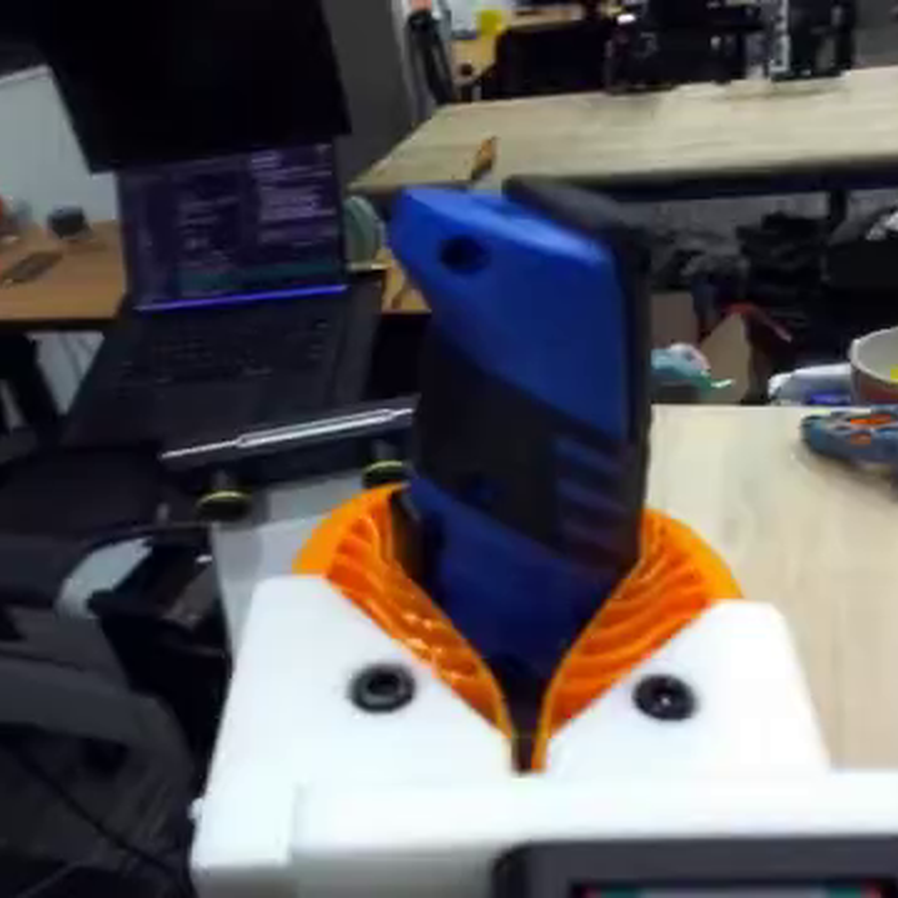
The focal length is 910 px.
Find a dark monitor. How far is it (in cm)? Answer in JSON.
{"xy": [200, 78], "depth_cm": 190.2}
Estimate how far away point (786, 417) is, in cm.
89.6
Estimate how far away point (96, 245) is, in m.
2.077
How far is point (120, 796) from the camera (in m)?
1.666
